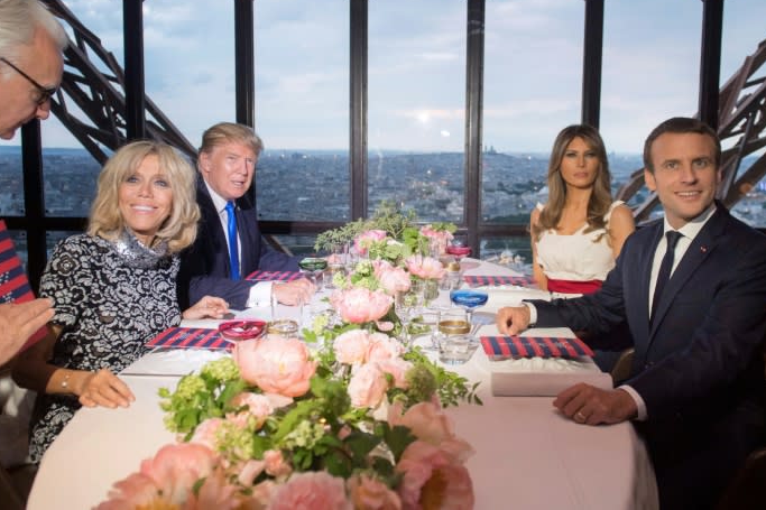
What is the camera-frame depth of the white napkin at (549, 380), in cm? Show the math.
Opposite edges: (488, 379), (611, 377)
Physical size across the view ≈ 30.7 cm
Size in pixels = sqrt((611 - 488)^2 + (379 - 377)^2) = 123 px
Focal length ≈ 590 px
Depth = focal length * physical size / size in pixels = 590 * 30.7 / 123 = 147.3 cm
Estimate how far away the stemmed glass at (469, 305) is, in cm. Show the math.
Opposite edges: (471, 289), (471, 333)
Physical size across the view ≈ 15.9 cm
Size in pixels = 333 - 289 = 44 px
Depth = focal length * physical size / size in pixels = 590 * 15.9 / 44 = 213.2 cm
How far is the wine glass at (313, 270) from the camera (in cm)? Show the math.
Opposite edges: (316, 257), (316, 287)
Physical size across the view ≈ 12.5 cm
Size in pixels = 287 - 257 = 30 px
Depth = focal length * physical size / size in pixels = 590 * 12.5 / 30 = 245.8 cm
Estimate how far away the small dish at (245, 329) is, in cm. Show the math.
Opposite edges: (218, 330), (265, 330)
Physical size across the view ≈ 14.6 cm
Size in pixels = 265 - 218 = 47 px
Depth = focal length * physical size / size in pixels = 590 * 14.6 / 47 = 183.3 cm
